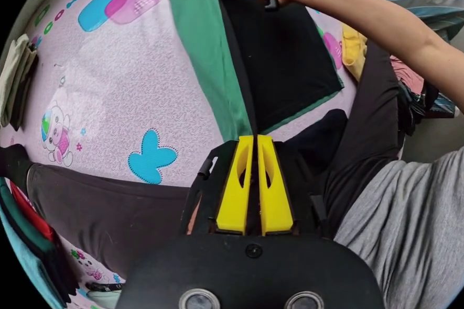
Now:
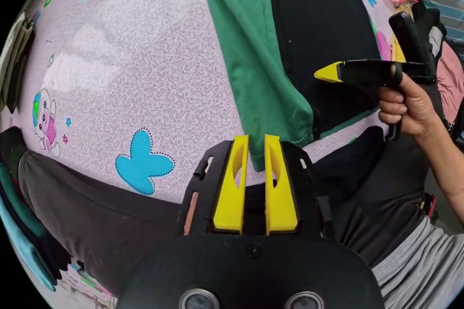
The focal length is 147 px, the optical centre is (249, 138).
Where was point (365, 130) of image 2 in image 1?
[326, 113]
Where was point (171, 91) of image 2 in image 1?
[171, 99]
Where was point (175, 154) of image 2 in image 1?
[177, 145]
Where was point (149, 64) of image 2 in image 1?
[154, 82]
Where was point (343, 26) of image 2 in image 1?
[291, 37]
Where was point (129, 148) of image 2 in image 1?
[140, 145]
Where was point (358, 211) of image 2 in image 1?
[335, 175]
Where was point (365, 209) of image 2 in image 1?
[341, 172]
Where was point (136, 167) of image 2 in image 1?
[146, 161]
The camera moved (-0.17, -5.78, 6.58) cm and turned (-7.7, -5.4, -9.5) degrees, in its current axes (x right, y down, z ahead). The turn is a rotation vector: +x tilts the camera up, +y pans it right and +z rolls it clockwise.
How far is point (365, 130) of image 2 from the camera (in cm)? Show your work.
In image 1: (326, 113)
Lens distortion: too large to triangulate
Depth by eye ≈ 26.4 cm
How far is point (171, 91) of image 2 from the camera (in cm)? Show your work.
In image 1: (171, 99)
Lens distortion: too large to triangulate
Depth by eye ≈ 15.5 cm
